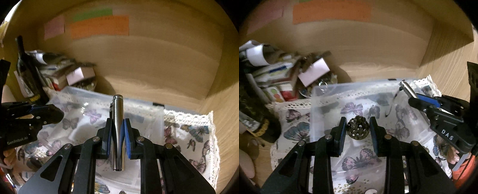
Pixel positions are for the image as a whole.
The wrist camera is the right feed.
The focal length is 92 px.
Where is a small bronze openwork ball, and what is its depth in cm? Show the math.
Location: (358, 127)
Opposite edges: (347, 134), (368, 122)
Size in pixels = √((368 − 347)² + (134 − 122)²) = 24 px
Physical size ≈ 3.0 cm
Distance from the camera = focal length × physical size / size in pixels = 92 × 3.0 / 24 = 11.5 cm
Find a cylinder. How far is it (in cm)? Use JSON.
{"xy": [406, 86], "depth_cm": 15.7}
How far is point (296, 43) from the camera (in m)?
0.17
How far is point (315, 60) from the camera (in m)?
0.18
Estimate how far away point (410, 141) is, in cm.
18.0
